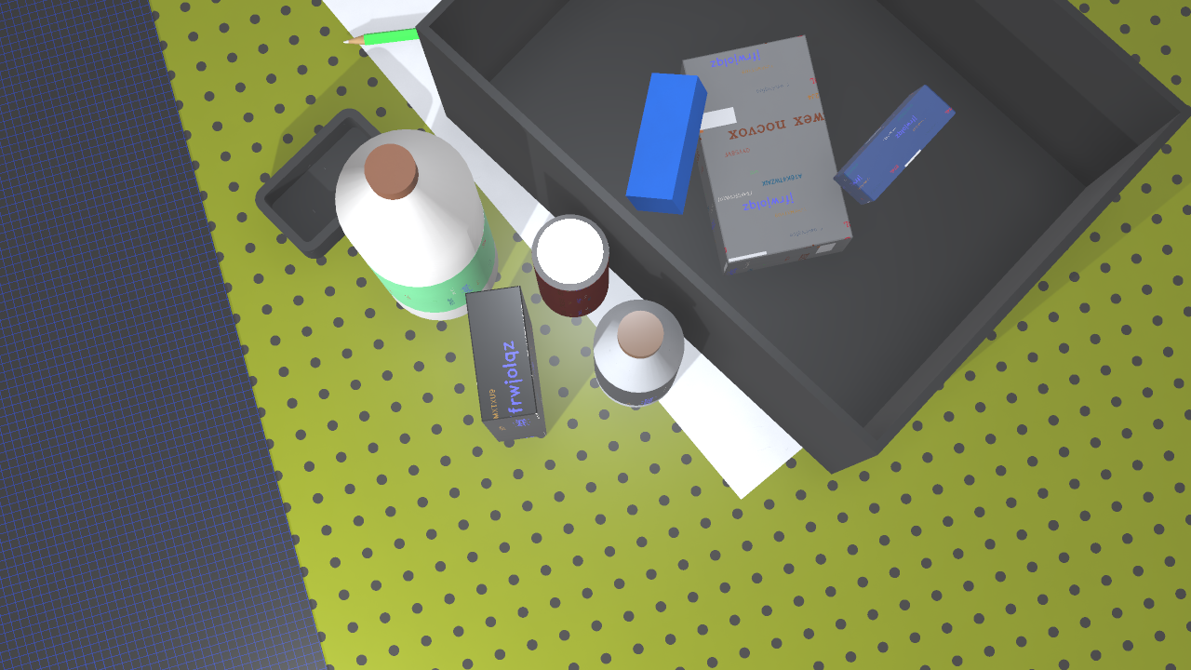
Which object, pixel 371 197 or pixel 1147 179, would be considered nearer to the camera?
pixel 371 197

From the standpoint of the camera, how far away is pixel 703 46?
1.327 m

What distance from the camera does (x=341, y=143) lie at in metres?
1.318

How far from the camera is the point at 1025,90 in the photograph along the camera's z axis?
4.110 feet

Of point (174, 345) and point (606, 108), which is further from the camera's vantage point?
point (174, 345)

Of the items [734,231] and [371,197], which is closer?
[371,197]

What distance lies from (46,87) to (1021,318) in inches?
49.22

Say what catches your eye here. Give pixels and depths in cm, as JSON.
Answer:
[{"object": "block", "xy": [666, 143], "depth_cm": 122.8}, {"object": "box", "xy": [894, 145], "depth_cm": 118.4}]

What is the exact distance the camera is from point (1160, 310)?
1301 mm

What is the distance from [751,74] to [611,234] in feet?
0.612

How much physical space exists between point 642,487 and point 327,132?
354 millimetres

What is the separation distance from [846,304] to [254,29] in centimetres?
50.2

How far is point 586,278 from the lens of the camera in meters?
1.170

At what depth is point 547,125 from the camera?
1.319 m

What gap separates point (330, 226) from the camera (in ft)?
4.198

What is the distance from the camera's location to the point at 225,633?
1950 mm

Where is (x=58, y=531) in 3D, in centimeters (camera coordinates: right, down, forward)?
(-61.3, 22.5, 196.6)

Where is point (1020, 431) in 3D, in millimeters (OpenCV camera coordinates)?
(318, 72, 1289)
